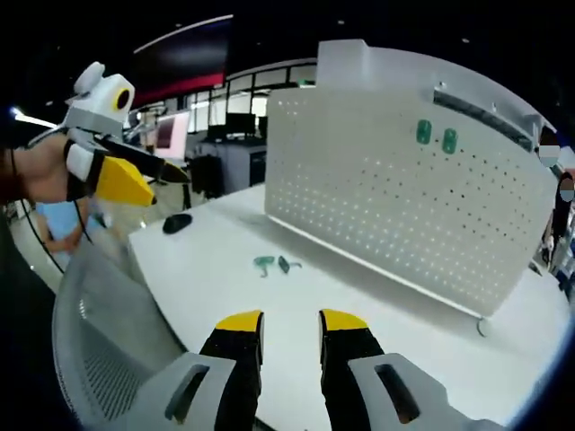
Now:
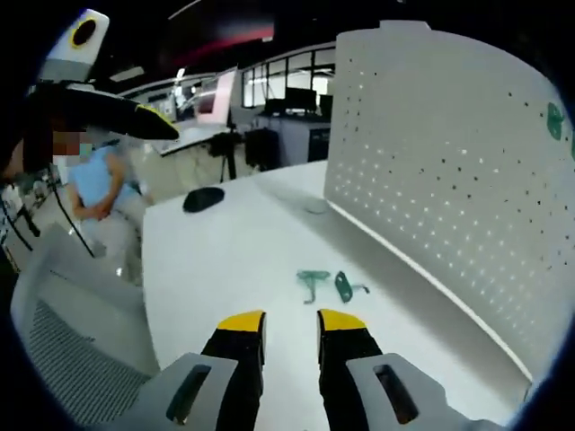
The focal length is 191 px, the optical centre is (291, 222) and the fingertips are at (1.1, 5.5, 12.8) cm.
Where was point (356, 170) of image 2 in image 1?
[285, 190]
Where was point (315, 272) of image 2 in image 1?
[265, 257]
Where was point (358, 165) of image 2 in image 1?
[286, 187]
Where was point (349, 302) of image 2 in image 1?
[288, 272]
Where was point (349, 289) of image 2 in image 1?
[287, 265]
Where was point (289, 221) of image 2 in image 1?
[241, 231]
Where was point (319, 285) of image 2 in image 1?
[269, 266]
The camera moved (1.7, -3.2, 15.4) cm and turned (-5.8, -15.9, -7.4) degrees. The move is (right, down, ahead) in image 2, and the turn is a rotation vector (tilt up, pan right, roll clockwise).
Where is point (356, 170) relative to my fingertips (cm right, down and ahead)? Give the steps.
Match in image 1: (285, 190)
Lens distortion: too large to triangulate
Estimated depth ≈ 31.8 cm
Right of the camera ≈ 11.6 cm
Down from the camera ≈ -9.4 cm
Offset = (right, down, depth) − fingertips = (11.6, -9.4, 31.8) − (1.1, 5.5, 12.8) = (10.5, -14.9, 19.0) cm
Is that point where the fingertips would close? no
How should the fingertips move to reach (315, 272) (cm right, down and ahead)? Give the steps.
Match in image 1: (265, 257)
Lens distortion: small
Corrected for the turn = (265, 257) rotated by (5.8, 15.9, 7.4) degrees = (315, 237)
Shift in y = 237 − 272 = -35 px
Pixels from centre = 237 − 222 = 15 px
Depth = (focal length × move down − pixels from centre × move ahead) ÷ shift = (191 × (-3.2) − 15 × 15.4) ÷ (-35) = (-611.2 − 231) ÷ (-35) = -842.2 ÷ (-35) = 24.1 cm
Right of the camera ≈ 3.2 cm
Down from the camera ≈ 6.5 cm
Offset = (right, down, depth) − fingertips = (3.2, 6.5, 24.1) − (1.1, 5.5, 12.8) = (2.1, 1.0, 11.3) cm
Is that point where the fingertips would close? no
